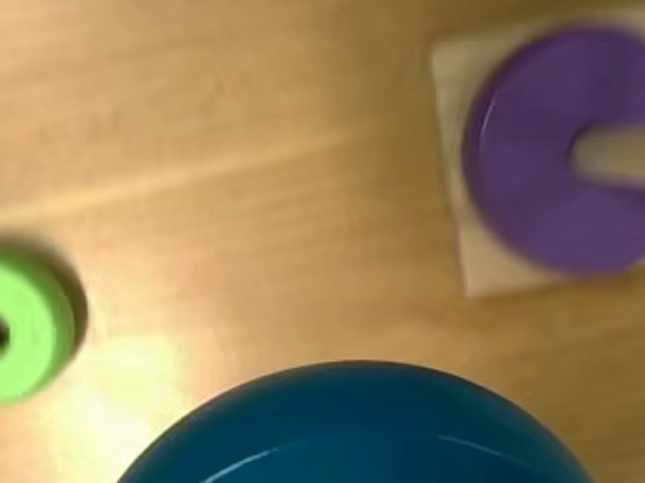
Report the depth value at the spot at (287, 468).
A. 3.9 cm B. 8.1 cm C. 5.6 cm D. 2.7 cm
B
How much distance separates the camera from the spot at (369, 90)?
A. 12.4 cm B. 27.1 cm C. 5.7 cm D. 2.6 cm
B
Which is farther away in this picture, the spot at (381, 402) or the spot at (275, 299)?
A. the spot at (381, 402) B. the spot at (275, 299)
B
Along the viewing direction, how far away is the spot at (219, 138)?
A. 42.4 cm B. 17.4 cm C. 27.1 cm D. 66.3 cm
C
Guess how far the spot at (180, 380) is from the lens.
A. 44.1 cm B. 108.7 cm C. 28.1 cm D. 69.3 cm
C
